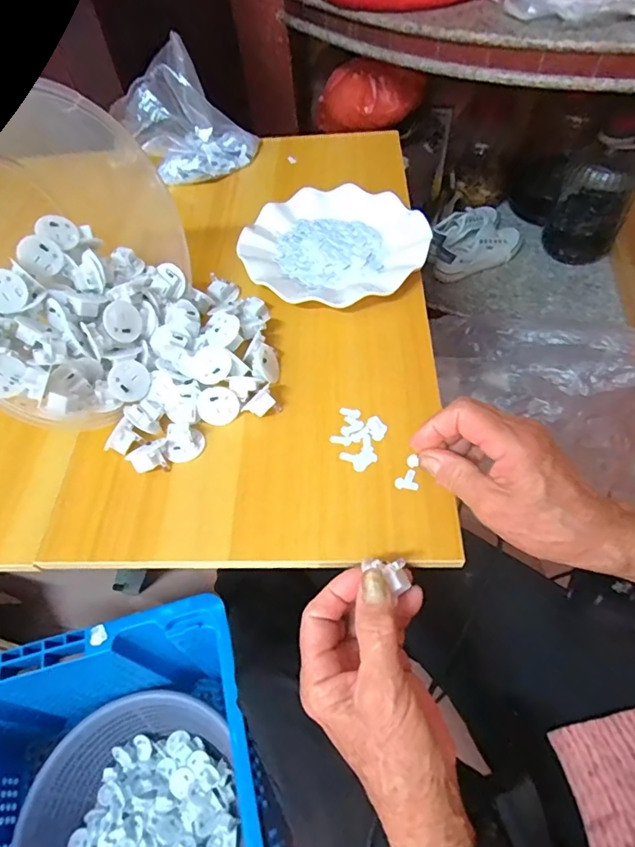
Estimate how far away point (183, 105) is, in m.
0.56
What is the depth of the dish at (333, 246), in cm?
51.2
